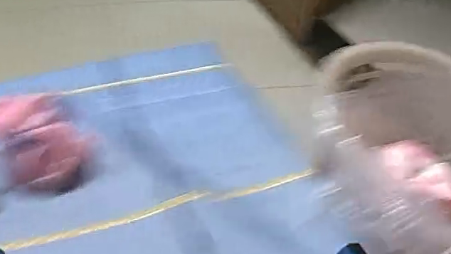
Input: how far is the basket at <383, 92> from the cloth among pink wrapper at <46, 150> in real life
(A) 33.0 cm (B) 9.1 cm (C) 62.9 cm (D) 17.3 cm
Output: A
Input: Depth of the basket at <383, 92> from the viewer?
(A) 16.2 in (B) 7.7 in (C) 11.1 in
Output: A
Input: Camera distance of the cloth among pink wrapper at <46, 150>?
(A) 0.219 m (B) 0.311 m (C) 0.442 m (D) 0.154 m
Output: B
